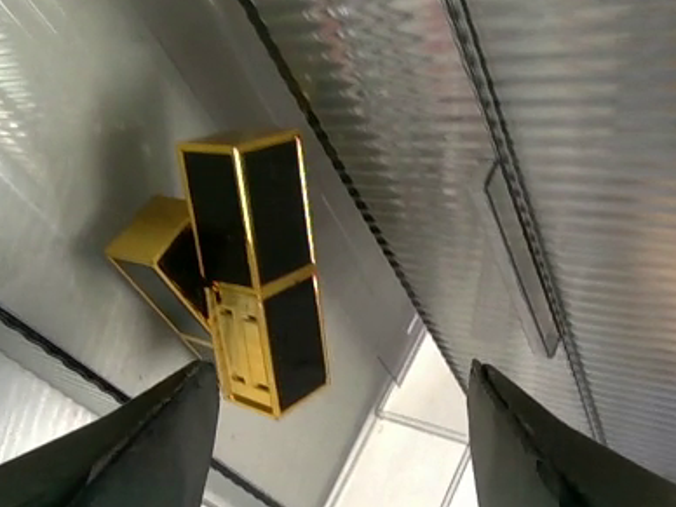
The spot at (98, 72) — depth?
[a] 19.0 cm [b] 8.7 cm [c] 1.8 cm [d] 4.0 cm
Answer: [a] 19.0 cm
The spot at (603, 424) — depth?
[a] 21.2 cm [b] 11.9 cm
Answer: [a] 21.2 cm
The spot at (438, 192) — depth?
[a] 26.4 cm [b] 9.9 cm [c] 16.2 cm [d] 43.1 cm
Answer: [c] 16.2 cm
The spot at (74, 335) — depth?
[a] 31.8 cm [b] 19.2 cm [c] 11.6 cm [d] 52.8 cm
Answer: [b] 19.2 cm
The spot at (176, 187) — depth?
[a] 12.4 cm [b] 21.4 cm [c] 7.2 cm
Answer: [b] 21.4 cm
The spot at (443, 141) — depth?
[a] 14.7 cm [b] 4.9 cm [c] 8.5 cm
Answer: [a] 14.7 cm
